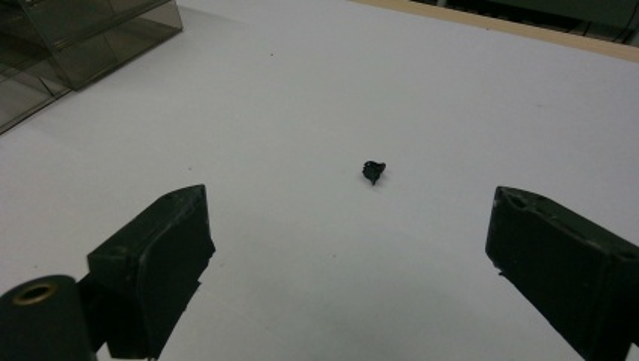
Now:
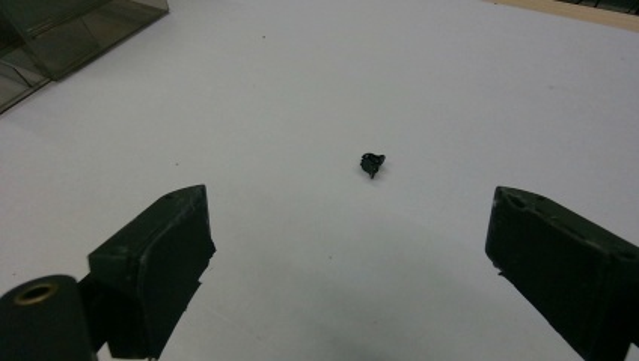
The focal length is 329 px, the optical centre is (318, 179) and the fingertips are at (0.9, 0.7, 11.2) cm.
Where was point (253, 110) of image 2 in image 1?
[261, 120]
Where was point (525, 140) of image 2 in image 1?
[519, 152]
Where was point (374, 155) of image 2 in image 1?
[375, 163]
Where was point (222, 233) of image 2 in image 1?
[230, 233]
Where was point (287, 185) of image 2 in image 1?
[292, 190]
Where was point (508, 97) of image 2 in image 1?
[502, 113]
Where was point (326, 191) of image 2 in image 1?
[329, 196]
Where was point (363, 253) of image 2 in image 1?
[365, 252]
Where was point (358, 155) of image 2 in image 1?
[360, 163]
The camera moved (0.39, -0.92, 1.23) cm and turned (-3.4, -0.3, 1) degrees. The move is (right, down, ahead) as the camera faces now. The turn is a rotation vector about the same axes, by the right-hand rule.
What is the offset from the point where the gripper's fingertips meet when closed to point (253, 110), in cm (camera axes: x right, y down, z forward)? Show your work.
In image 1: (261, 120)
Lens distortion: small
With the camera's turn undone = (261, 120) rotated by (3.4, 0.3, -1) degrees = (261, 101)
Parallax in y = 101 - 110 = -9 px, too small to triangulate
Depth by eye: about 23.8 cm
Right of the camera = (x - centre x) * depth / focal length = (253 - 318) * 23.8 / 329 = -4.7 cm
Down from the camera = (y - centre y) * depth / focal length = (110 - 179) * 23.8 / 329 = -5.0 cm
Offset = (right, down, depth) - fingertips = (-4.7, -5.0, 23.8) - (0.9, 0.7, 11.2) = (-5.6, -5.7, 12.6) cm
Between the fingers? no
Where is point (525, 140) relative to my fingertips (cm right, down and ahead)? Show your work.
In image 1: (519, 152)
Lens distortion: small
With the camera's turn undone = (519, 152) rotated by (3.4, 0.3, -1) degrees = (522, 129)
Parallax in y = 129 - 140 = -11 px
Pixels from centre = 129 - 179 = -50 px
Depth = (focal length * move down - pixels from centre * move ahead) / parallax = (329 * (-0.92) - (-50) * 1.23) / (-11) = (-302.68 - (-61.5)) / (-11) = -241.18 / (-11) = 21.9 cm
Right of the camera = (x - centre x) * depth / focal length = (525 - 318) * 21.9 / 329 = 13.8 cm
Down from the camera = (y - centre y) * depth / focal length = (140 - 179) * 21.9 / 329 = -2.6 cm
Offset = (right, down, depth) - fingertips = (13.8, -2.6, 21.9) - (0.9, 0.7, 11.2) = (12.9, -3.3, 10.7) cm
Between the fingers? no
